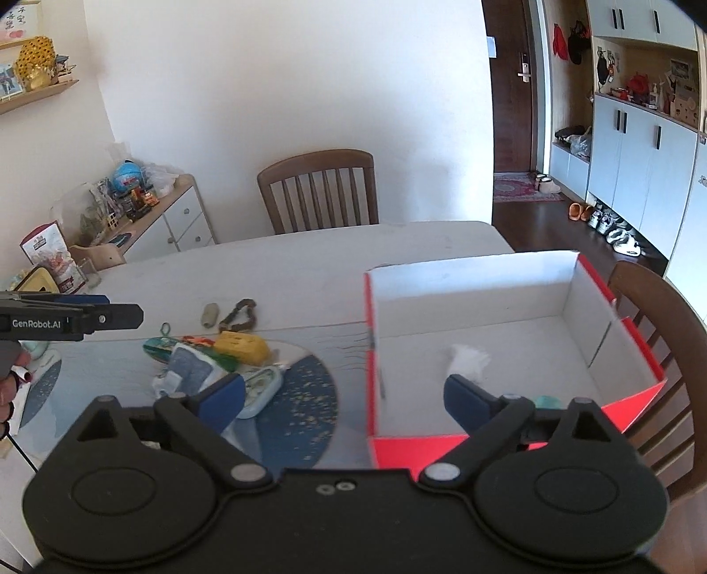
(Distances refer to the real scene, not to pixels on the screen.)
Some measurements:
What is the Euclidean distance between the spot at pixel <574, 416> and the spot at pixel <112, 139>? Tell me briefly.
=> Estimated: 169.3 centimeters.
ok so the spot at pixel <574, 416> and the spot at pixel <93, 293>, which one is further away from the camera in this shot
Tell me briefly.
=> My answer is the spot at pixel <93, 293>.
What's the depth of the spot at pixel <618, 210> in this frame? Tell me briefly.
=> Its depth is about 161.5 centimeters.
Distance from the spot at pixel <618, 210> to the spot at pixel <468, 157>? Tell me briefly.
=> That's roughly 142.8 centimeters.
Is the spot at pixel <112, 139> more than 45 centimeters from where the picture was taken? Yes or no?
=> yes
